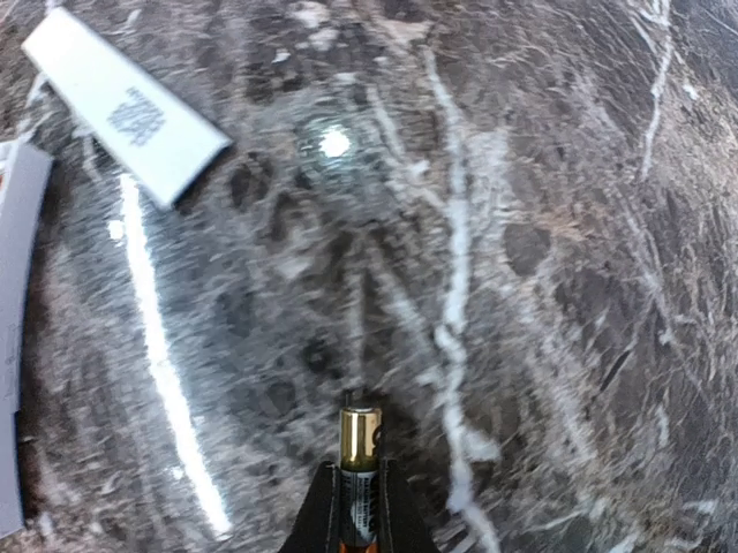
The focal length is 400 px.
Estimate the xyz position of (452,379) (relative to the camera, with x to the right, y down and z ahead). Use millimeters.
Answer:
(26, 28, 105)

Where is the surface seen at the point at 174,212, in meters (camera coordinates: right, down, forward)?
(-0.058, -0.021, 0.114)

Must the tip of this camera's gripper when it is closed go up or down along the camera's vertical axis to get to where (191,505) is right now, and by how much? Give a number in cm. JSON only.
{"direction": "down", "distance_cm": 2.0}

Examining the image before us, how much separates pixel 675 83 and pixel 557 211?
9.4 cm

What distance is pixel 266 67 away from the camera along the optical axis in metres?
0.120

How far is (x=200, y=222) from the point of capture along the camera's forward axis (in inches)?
4.47

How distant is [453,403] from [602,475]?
59mm

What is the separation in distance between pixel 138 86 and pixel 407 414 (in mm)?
141

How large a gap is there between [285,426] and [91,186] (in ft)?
0.351

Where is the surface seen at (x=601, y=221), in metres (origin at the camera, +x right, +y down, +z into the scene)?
(0.078, -0.018, 0.109)

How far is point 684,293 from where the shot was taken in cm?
10.5

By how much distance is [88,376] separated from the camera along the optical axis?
0.109m

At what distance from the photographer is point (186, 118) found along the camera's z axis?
0.113m

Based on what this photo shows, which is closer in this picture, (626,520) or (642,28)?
(626,520)

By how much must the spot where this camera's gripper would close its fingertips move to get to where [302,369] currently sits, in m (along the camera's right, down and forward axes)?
(-0.016, -0.026, 0.014)

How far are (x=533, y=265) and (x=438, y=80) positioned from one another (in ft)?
0.218

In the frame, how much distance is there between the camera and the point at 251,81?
119mm

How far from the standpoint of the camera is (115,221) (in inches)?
4.53

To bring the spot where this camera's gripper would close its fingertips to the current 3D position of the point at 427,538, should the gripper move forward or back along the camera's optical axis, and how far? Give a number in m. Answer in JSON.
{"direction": "back", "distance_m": 0.034}

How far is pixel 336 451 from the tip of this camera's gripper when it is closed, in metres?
0.013

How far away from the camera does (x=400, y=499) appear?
0.073 meters

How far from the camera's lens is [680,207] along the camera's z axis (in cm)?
10.8

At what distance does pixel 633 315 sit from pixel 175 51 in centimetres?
18.7
